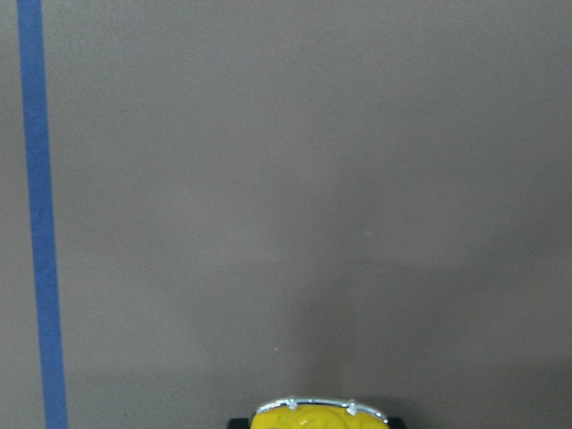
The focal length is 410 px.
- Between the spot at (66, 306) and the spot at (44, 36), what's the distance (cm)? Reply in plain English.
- Around 11.3 cm.
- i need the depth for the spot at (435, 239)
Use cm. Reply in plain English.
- Somewhere near 17.1 cm.
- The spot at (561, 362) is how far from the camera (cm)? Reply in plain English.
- I'd estimate 17.4 cm.
